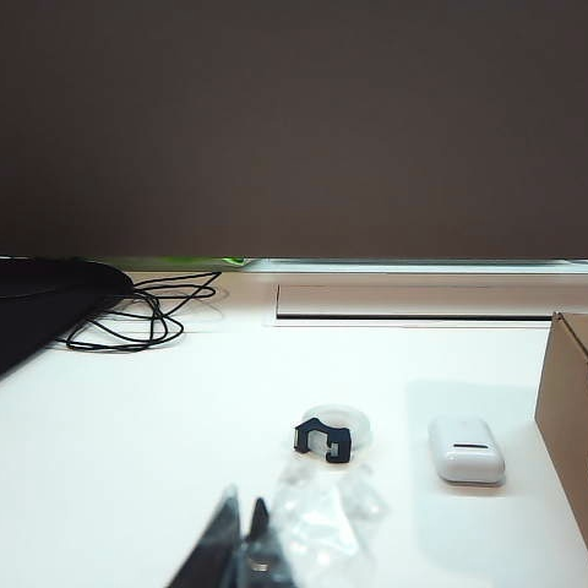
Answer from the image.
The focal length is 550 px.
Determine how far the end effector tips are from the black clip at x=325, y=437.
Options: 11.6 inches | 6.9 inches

11.6 inches

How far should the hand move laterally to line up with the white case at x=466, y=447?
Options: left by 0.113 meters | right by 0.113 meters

right by 0.113 meters

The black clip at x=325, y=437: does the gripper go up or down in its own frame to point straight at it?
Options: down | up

down

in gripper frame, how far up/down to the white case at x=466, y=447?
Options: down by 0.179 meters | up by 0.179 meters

down by 0.179 meters

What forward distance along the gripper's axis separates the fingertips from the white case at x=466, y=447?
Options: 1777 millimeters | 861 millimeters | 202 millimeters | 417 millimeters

202 millimeters

